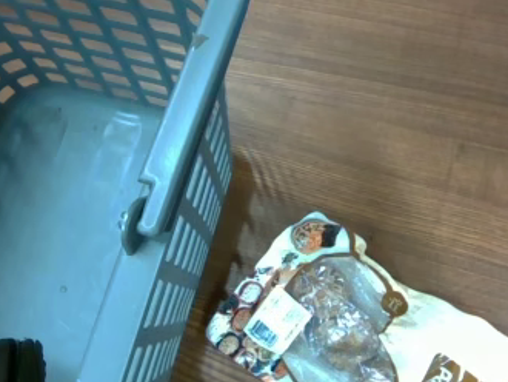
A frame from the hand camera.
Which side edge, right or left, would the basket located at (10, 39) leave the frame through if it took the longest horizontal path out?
right
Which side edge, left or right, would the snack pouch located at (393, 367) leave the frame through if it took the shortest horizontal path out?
right
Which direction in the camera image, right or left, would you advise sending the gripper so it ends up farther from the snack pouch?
left
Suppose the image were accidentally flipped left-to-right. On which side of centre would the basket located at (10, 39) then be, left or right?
right
